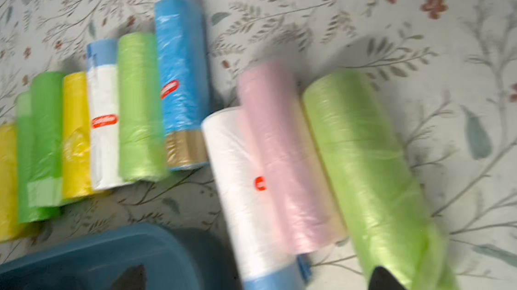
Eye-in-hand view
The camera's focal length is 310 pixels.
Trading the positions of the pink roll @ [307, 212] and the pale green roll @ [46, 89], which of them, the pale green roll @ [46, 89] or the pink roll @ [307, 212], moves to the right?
The pale green roll.
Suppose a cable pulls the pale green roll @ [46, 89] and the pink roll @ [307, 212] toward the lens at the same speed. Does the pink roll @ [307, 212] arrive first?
Yes.
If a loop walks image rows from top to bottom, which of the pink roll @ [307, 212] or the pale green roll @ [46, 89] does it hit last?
The pink roll.
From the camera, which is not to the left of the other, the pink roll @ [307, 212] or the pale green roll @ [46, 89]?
The pink roll.
